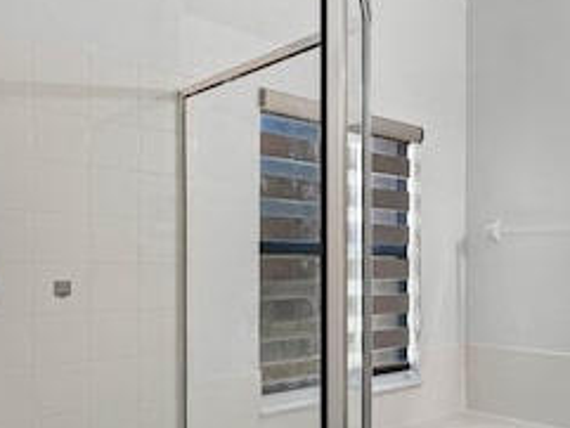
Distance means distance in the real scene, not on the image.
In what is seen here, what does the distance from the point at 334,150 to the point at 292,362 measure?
0.42 meters

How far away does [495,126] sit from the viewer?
125 inches

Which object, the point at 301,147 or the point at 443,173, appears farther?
the point at 443,173

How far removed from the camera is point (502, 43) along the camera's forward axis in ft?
10.4

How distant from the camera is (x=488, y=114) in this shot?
3.21 meters

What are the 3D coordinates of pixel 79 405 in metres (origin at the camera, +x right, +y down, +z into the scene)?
(-0.40, 0.40, 1.52)

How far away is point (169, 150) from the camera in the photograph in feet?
5.16

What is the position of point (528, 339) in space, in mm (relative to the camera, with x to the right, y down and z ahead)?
(1146, 593, 2952)

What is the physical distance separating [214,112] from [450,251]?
193cm

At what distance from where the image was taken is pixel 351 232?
1367 millimetres

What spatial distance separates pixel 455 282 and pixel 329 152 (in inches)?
86.1

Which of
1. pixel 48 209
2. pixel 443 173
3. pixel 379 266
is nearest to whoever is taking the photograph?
pixel 48 209

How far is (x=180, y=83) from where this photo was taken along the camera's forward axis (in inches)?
65.2

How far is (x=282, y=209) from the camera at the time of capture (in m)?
1.35

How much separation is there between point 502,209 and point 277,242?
2056 mm

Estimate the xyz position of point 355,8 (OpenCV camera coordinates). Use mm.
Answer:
(188, -504, 1690)

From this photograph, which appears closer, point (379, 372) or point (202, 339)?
point (202, 339)

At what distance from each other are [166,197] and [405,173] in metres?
1.72

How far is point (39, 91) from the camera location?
153 cm

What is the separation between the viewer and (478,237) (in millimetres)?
3232

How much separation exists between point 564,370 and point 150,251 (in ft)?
6.73

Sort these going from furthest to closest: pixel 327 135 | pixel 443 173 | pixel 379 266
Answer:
pixel 443 173 → pixel 379 266 → pixel 327 135

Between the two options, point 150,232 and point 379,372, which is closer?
point 150,232
